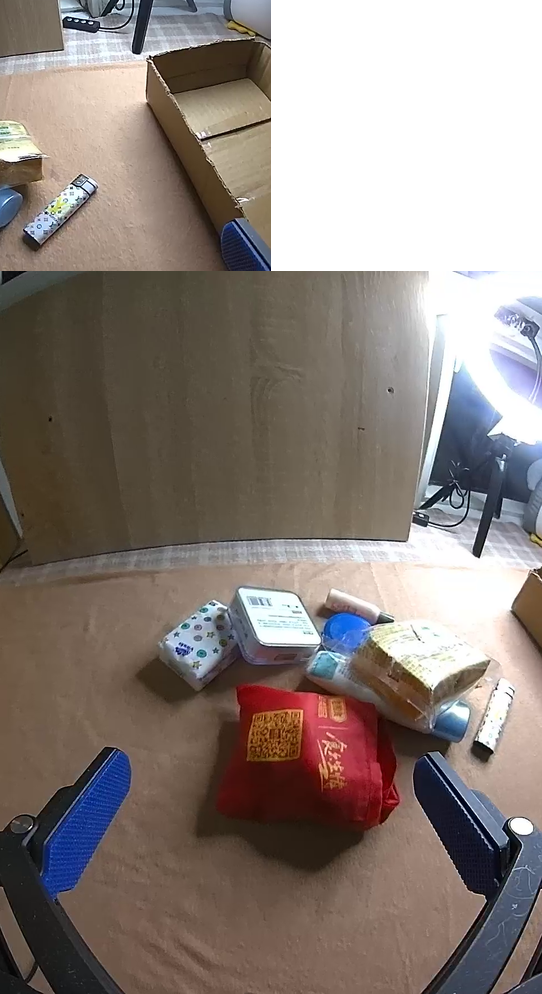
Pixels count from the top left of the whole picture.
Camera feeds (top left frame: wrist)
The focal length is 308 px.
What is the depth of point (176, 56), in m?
0.342
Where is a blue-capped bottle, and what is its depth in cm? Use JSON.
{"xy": [1, 206], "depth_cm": 26.5}
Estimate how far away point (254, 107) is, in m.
0.347
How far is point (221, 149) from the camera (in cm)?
31.5
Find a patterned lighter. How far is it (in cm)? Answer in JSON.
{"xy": [61, 212], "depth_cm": 27.8}
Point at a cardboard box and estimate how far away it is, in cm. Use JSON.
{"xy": [194, 156], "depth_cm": 26.7}
